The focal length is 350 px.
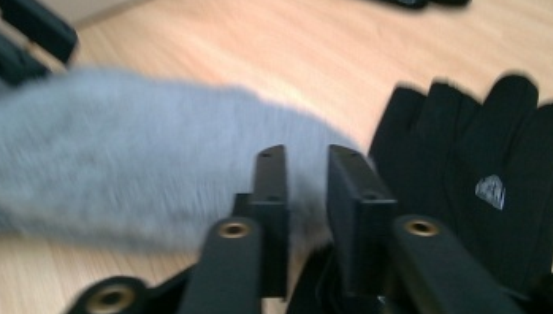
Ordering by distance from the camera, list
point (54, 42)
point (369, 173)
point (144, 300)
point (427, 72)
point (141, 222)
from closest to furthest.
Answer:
point (144, 300) → point (369, 173) → point (141, 222) → point (54, 42) → point (427, 72)

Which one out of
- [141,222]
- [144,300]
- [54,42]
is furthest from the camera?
[54,42]

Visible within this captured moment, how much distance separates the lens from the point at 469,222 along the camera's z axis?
0.540 ft

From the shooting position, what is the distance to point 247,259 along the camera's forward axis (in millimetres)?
62

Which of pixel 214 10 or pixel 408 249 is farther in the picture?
pixel 214 10

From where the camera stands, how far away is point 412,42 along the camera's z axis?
10.32 inches

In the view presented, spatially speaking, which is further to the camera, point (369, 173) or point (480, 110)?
point (480, 110)

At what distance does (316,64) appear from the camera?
25.7 cm

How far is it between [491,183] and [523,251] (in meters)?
0.04

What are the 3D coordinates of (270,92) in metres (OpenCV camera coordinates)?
(-0.004, -0.046, 0.243)

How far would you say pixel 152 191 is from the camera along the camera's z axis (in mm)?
153

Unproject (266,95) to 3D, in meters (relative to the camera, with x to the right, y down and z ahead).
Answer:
(-0.007, -0.043, 0.241)

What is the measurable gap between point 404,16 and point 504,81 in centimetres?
10.2

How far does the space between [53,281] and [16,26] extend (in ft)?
0.45

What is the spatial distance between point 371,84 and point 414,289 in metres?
0.20

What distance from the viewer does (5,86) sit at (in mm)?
171

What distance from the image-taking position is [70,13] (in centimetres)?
30.7

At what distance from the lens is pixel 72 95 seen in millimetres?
167

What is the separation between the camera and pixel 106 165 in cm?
15.7

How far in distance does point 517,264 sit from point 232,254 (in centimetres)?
15.0

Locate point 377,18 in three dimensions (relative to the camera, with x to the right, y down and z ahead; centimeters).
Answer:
(8.5, -11.6, 28.4)

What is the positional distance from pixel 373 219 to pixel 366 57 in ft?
0.68

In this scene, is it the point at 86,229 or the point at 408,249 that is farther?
the point at 86,229
